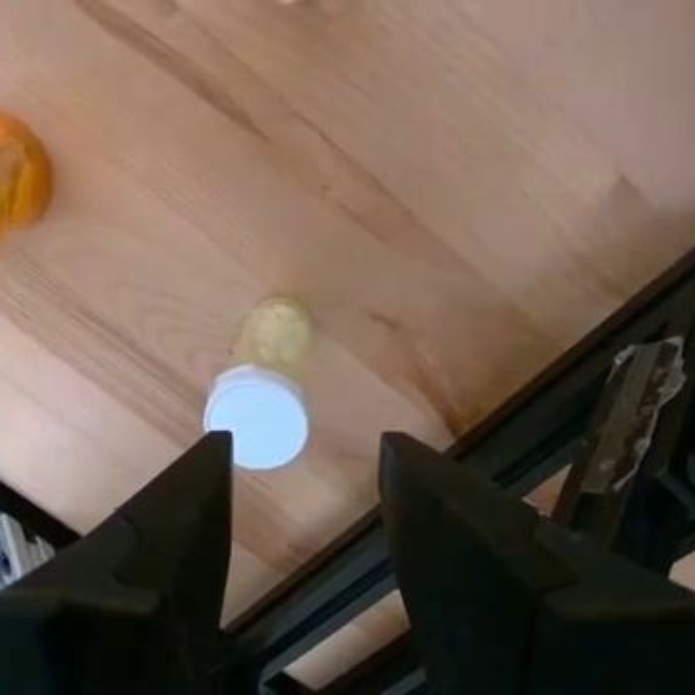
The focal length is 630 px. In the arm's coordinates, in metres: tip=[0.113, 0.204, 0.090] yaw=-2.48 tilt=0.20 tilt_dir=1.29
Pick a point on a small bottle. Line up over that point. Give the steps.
Small bottle: at (257, 416)
Spot straight below the gripper: (340, 266)
Error right in the image ≈ -0.016 m
Error up in the image ≈ -0.017 m
Image right, in the arm's axes = (cos(yaw), sin(yaw)) = (cos(-2.48), sin(-2.48)) = (-0.789, -0.614)
Image up, in the arm's axes = (-sin(yaw), cos(yaw)) = (0.614, -0.789)
Move = error right * image right + error up * image up = -0.016 * (-0.789, -0.614) + (-0.017) * (0.614, -0.789) = (0.002, 0.023) m
Goal = tip + move = (0.113, 0.204) + (0.002, 0.023) = (0.115, 0.227) m
Length of the move = sqrt(0.002^2 + 0.023^2) = 0.023 m
Lined up to begin with (within 0.02 m)? 0.023 >= 0.02, so no
